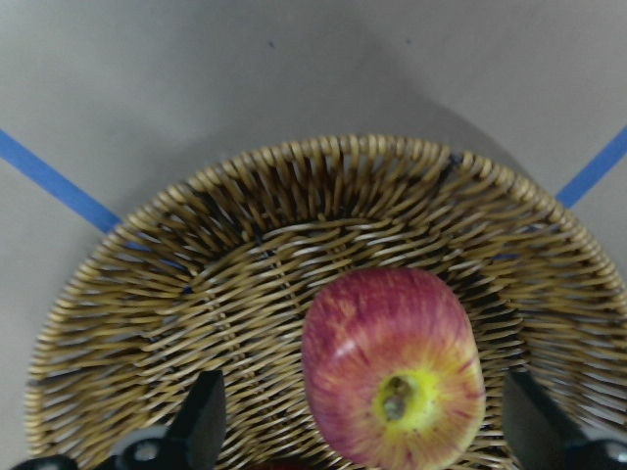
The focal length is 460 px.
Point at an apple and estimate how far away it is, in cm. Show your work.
Pixel: (395, 391)
Opposite edges: (303, 369), (480, 369)
Size in pixels = 480 - 303 = 177 px
Actual size ≈ 6.9 cm
Depth = focal length * actual size / size in pixels = 460 * 6.9 / 177 = 17.9 cm
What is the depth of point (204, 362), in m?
0.221
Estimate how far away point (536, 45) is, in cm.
19.8
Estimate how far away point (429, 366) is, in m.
0.170
